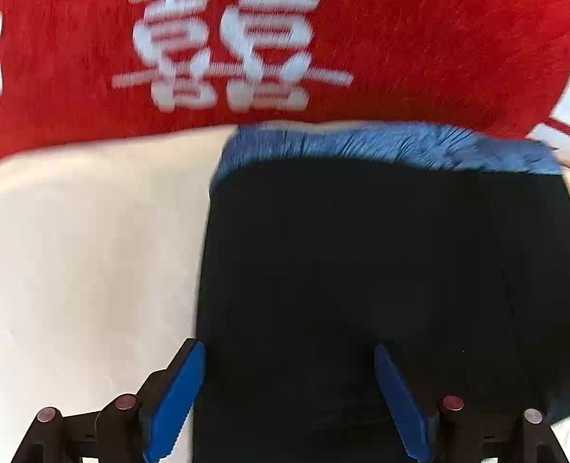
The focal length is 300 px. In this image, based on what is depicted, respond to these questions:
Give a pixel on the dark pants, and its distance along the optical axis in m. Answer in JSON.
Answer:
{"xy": [373, 284], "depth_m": 0.126}

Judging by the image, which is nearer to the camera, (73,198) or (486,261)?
(486,261)

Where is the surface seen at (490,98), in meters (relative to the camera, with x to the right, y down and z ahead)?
(0.176, -0.122, 0.189)

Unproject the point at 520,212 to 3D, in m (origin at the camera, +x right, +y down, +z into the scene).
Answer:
(0.153, -0.018, 0.145)

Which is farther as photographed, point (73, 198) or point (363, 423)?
point (73, 198)

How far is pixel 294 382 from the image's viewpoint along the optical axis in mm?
105

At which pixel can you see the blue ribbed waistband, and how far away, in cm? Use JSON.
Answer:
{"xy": [382, 145], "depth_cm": 15.9}

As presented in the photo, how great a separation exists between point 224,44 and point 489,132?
0.25 m

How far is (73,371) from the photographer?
0.570 feet

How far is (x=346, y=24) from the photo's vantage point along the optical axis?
165mm

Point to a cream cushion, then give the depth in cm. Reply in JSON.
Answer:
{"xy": [62, 245], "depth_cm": 21.6}

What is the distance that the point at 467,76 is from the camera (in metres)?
0.18

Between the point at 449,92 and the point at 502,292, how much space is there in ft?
0.55

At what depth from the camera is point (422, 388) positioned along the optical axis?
7.2 centimetres

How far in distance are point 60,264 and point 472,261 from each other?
31.6cm

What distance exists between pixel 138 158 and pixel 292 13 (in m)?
0.19

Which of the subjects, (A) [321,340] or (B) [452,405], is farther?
(A) [321,340]

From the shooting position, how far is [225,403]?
10.2 cm

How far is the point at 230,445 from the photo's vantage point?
0.09 meters

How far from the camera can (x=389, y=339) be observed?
0.374 feet
